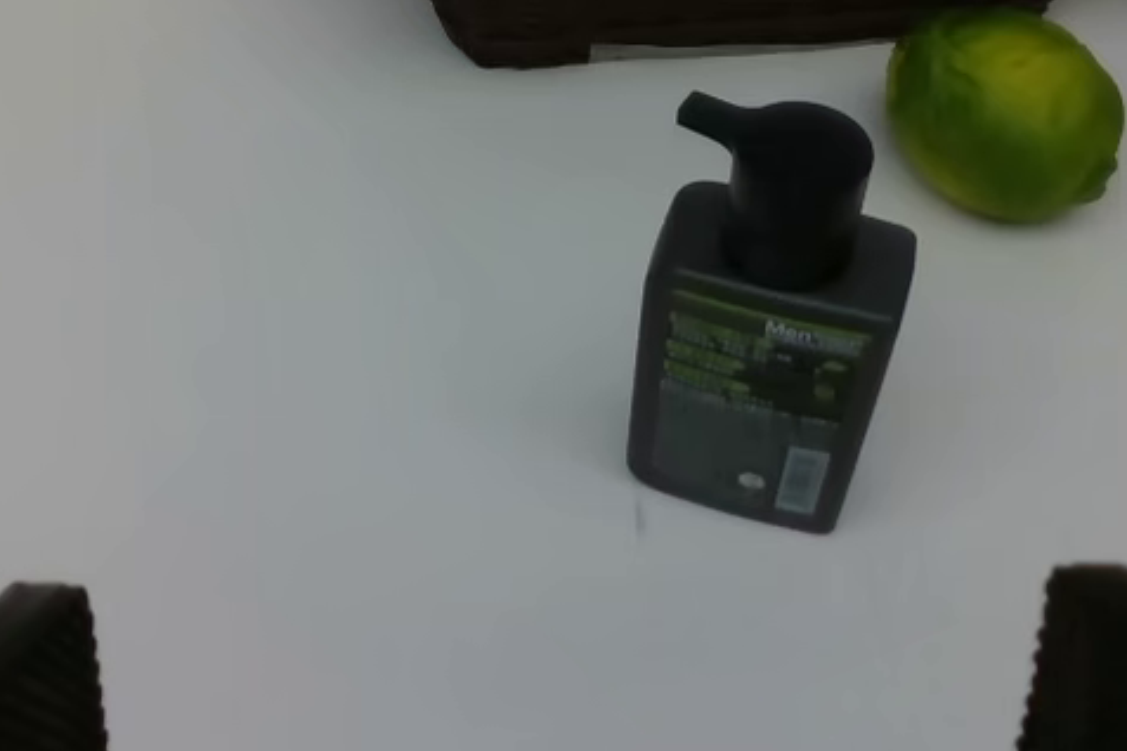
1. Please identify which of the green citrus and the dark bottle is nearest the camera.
dark bottle
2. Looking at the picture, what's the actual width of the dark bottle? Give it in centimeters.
6.1
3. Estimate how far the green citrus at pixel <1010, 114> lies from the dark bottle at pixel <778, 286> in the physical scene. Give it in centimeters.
15.7
